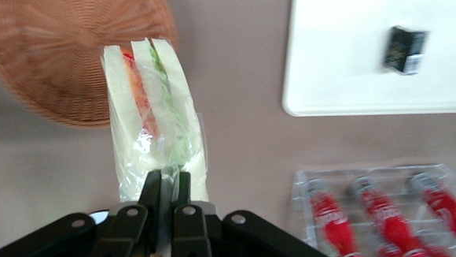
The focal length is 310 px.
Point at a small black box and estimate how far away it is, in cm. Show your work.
Location: (408, 48)
Edge pixels: (398, 72), (409, 30)
Span in pixels = sqrt((409 - 398)^2 + (72 - 30)^2) = 43 px
Real span: about 7.1 cm
Depth = focal length * real span / span in pixels = 310 * 7.1 / 43 = 51.2 cm
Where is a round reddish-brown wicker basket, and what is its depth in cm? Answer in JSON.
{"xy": [48, 26], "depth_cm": 49.6}
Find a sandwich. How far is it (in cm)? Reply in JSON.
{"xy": [153, 113], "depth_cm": 18.2}
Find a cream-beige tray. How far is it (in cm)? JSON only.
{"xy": [338, 42], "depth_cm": 53.4}
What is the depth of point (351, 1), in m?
0.51
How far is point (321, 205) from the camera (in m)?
0.58
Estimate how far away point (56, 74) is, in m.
0.53
